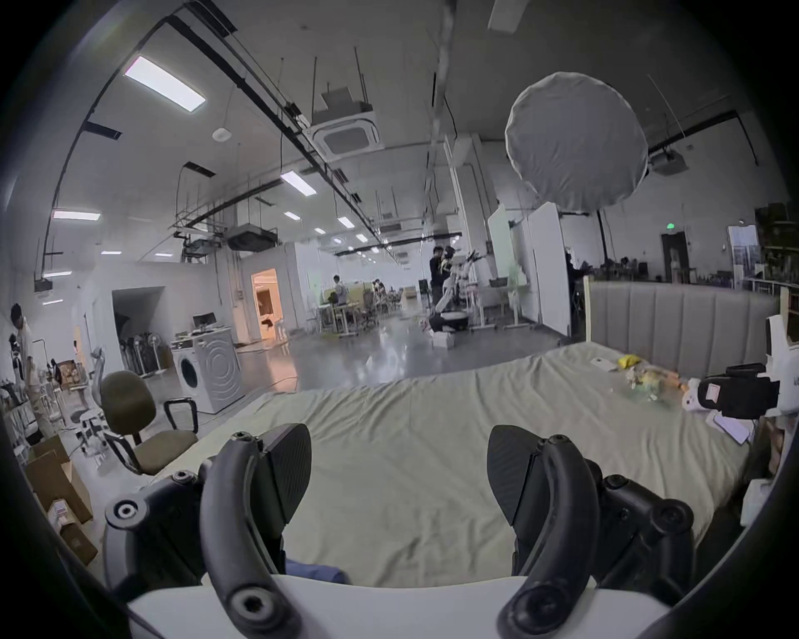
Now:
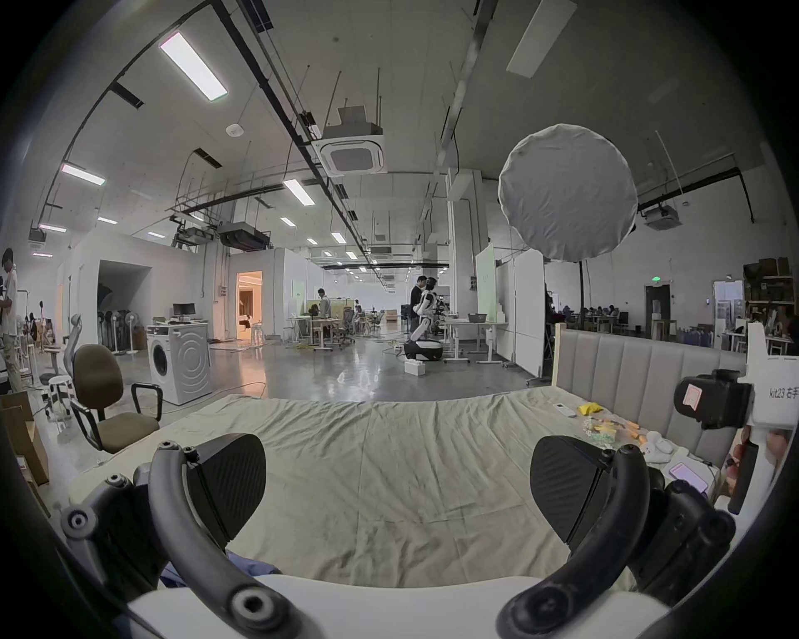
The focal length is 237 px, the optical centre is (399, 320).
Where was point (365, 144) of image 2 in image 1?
[357, 123]
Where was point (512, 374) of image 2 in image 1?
[541, 336]
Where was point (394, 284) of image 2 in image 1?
[408, 260]
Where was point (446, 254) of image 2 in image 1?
[456, 222]
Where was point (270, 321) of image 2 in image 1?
[291, 316]
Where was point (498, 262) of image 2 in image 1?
[512, 223]
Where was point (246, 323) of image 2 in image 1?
[268, 322]
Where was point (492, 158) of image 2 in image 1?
[488, 119]
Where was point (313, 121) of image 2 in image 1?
[299, 111]
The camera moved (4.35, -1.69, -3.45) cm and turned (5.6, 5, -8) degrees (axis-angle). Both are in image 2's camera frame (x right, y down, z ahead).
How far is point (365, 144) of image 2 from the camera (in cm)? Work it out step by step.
Match in image 1: (357, 123)
Lens distortion: too large to triangulate
Depth by eye ~ 266.3 cm
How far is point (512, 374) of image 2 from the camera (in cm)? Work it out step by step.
Match in image 1: (541, 336)
Lens distortion: too large to triangulate
Depth by eye ~ 318.4 cm
